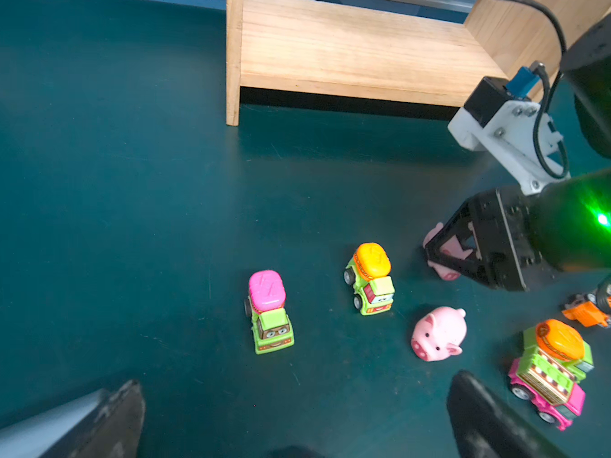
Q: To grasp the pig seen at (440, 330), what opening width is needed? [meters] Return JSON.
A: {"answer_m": 0.043}
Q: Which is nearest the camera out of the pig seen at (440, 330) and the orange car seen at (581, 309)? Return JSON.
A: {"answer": "pig"}
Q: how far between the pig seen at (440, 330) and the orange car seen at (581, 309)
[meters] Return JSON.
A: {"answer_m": 0.166}
